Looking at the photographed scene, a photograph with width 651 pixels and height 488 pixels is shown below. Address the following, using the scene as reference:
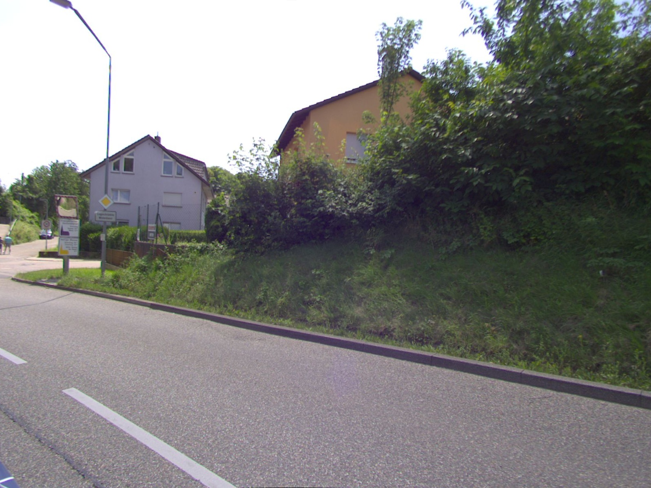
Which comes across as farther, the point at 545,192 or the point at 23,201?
the point at 23,201

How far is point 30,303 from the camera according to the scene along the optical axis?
31.2 ft

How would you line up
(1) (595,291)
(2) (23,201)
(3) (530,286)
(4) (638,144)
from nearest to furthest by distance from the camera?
1. (1) (595,291)
2. (3) (530,286)
3. (4) (638,144)
4. (2) (23,201)

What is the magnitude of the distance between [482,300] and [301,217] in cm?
500

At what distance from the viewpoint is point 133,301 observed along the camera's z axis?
9.78 m

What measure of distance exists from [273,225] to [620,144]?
7.23 metres

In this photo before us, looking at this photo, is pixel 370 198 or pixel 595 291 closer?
pixel 595 291

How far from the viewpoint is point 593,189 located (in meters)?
7.44

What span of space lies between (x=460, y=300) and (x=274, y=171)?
6.10 metres

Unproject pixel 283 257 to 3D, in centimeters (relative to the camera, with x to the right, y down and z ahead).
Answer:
(-103, 32, 979)

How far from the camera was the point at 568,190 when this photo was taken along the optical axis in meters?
7.81

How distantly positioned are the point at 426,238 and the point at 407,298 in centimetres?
161

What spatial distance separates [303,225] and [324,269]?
2.19 meters

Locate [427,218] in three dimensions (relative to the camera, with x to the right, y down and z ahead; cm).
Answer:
(214, -51, 873)

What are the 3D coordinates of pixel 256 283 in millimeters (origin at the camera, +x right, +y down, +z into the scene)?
(-1619, 900, 9363)

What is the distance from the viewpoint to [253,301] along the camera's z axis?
29.3 feet

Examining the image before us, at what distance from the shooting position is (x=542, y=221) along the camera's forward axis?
279 inches

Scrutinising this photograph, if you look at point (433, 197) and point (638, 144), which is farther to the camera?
point (433, 197)

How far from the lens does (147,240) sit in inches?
559

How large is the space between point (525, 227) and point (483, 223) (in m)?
0.77

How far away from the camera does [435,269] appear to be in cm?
741

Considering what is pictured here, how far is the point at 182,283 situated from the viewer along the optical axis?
36.3 feet

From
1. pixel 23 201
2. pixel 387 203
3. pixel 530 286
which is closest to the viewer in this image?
pixel 530 286
